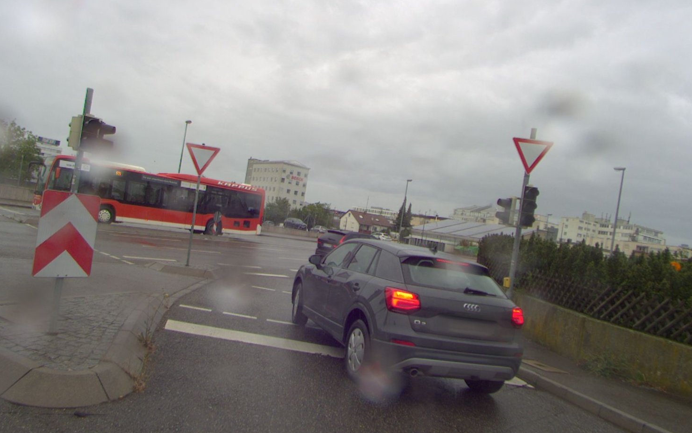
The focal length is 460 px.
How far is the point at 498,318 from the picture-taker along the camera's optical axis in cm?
463

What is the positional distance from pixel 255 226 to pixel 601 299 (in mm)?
22377

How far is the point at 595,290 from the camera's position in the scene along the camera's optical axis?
8.56 m

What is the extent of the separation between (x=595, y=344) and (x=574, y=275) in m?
1.55

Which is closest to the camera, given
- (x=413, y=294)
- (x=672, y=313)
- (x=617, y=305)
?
(x=413, y=294)

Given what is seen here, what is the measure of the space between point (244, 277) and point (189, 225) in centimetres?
1408

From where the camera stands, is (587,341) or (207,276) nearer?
(587,341)

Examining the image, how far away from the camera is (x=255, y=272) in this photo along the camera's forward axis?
45.2 ft

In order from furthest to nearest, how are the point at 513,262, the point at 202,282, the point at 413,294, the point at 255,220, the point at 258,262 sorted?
the point at 255,220
the point at 258,262
the point at 513,262
the point at 202,282
the point at 413,294

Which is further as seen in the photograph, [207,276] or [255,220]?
[255,220]

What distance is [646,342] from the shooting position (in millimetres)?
7209

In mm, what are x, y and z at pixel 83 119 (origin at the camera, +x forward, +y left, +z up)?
(7752, 4548, 1617)

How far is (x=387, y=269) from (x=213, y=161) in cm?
741

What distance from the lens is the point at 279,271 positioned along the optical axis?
15.2m

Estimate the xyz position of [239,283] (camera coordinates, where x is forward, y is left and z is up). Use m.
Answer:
(10.97, 2.57, -1.53)

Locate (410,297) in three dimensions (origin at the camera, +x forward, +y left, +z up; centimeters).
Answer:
(452, -61, -75)

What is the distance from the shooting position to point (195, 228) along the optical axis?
25.4m

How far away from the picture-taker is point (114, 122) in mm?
4256

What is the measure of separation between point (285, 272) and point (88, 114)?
870cm

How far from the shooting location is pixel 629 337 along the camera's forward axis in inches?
292

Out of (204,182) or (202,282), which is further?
(204,182)

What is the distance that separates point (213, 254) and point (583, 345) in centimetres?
1279

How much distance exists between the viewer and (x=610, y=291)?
793 cm
